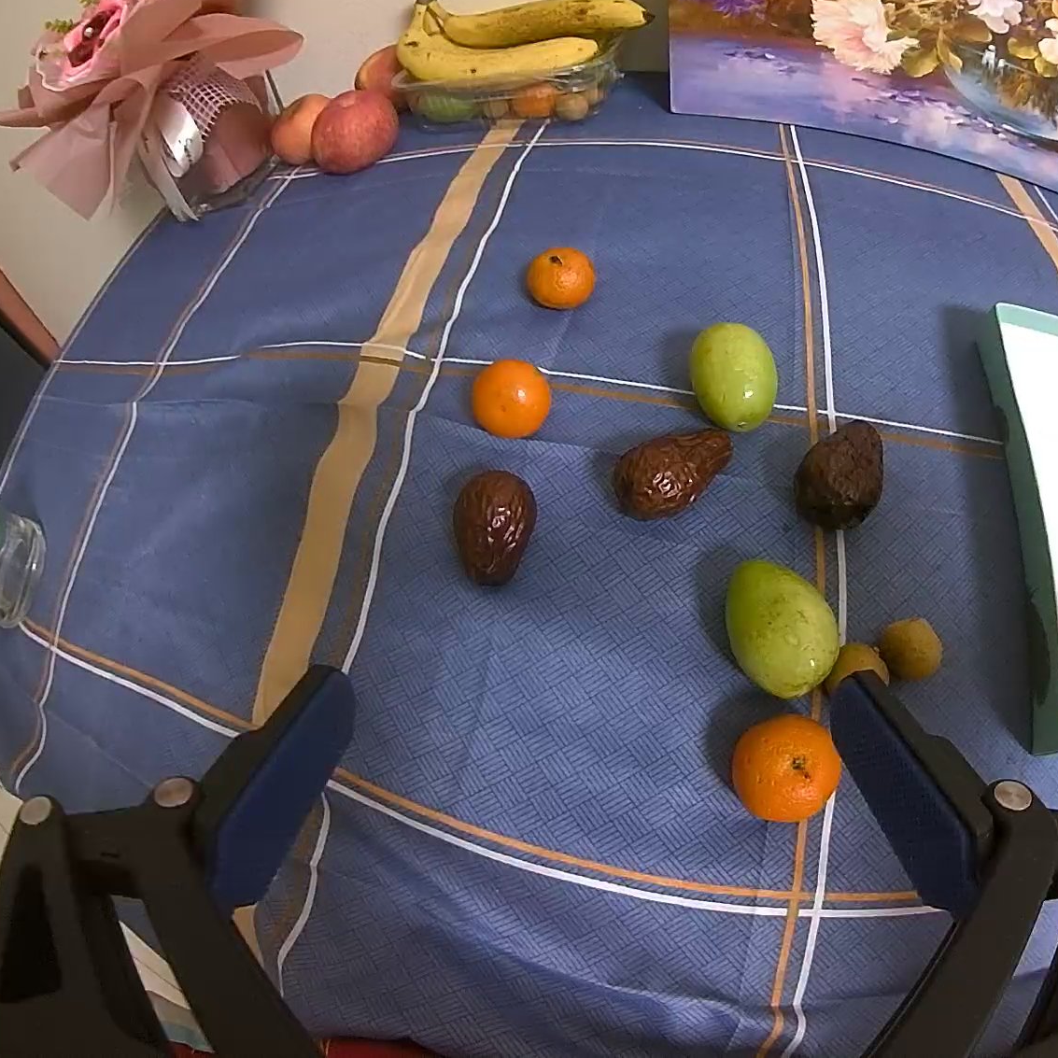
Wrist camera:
Q1. If the items were listed from top to bottom as they appear in the image, would the dark brown wrinkled avocado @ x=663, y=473 come after the red fruit @ x=357, y=124?
A1. yes

Q2. If the dark brown wrinkled avocado is going to bump into the red fruit @ x=357, y=124 by moving sideways, it has to move which way in the picture, left or right?
A2. left

Q3. Cutting a taut straight cable from the camera to each object, which object, the dark brown wrinkled avocado or the red fruit @ x=357, y=124, gets the shorter cable?
A3. the dark brown wrinkled avocado

Q4. With a horizontal ruler's zero at the left edge of the photo, which has the smaller reading, the red fruit @ x=357, y=124 or the dark brown wrinkled avocado?
A4. the red fruit

Q5. If the camera fired its flash, would the red fruit @ x=357, y=124 catch less of that light than the dark brown wrinkled avocado?
A5. yes

